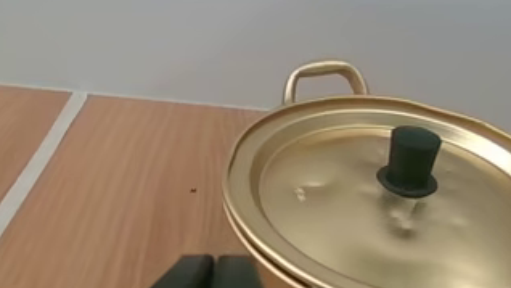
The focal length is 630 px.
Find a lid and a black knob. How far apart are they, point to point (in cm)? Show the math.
Lid: at (404, 209), depth ≈ 27.0 cm
Black knob: at (407, 176), depth ≈ 27.8 cm
Offset in the image plane ≈ 1.4 cm
Depth offset = 27.8 - 27.0 = 0.8 cm
Straight-line distance = sqrt(offset in the image plane^2 + depth offset^2) = sqrt(1.4^2 + 0.8^2) = 1.6 cm
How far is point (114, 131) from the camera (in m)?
0.453
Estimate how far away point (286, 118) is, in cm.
33.8
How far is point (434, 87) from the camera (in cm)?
48.7
